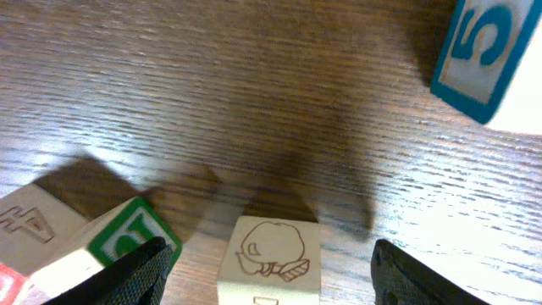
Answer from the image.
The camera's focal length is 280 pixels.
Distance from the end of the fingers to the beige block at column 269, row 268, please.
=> 1.3 centimeters
